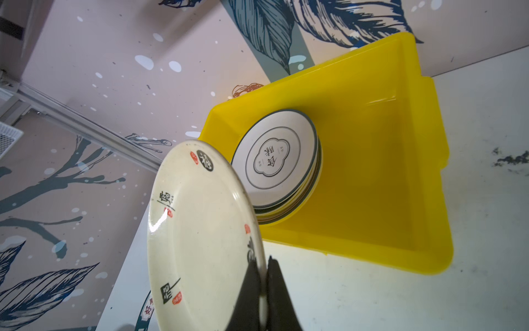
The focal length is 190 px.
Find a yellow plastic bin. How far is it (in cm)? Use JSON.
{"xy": [377, 82], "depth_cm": 27.1}
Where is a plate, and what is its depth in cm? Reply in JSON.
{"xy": [274, 156], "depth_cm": 32.8}
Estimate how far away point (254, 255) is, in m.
0.09
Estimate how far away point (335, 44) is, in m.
0.29
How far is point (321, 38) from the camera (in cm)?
28.3
